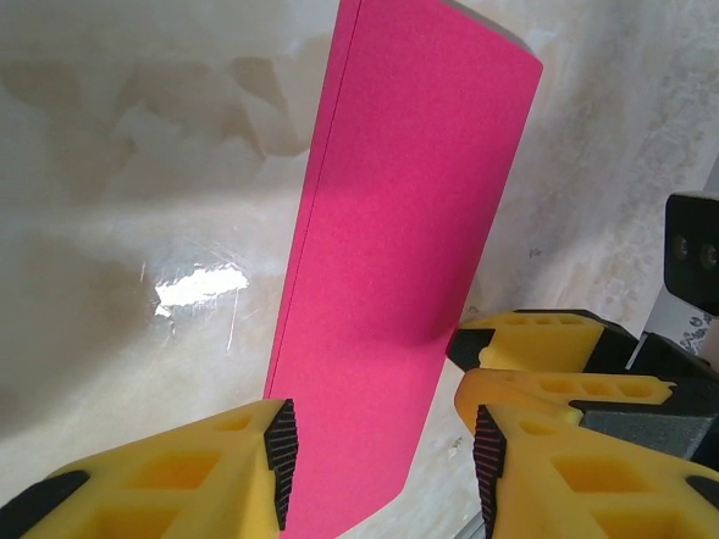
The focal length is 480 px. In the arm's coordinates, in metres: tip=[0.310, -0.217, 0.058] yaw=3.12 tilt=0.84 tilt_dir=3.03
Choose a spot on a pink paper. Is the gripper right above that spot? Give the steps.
Pink paper: at (430, 88)
Spot straight below the gripper: (254, 328)
Error right in the image ≈ 0.063 m
Error up in the image ≈ 0.049 m
Image right, in the arm's axes = (cos(yaw), sin(yaw)) = (cos(3.12), sin(3.12)) = (-1.000, 0.022)
Image up, in the arm's axes = (-sin(yaw), cos(yaw)) = (-0.022, -1.000)
Move = error right · image right + error up · image up = 0.063 · (-1.000, 0.022) + 0.049 · (-0.022, -1.000) = (-0.064, -0.048) m
Target = tip + move = (0.310, -0.217) + (-0.064, -0.048) = (0.246, -0.265) m
Length of the move = √((-0.064)² + (-0.048)²) = 0.080 m
Lined up (within 0.02 m)? 0.080 ≥ 0.02, so no
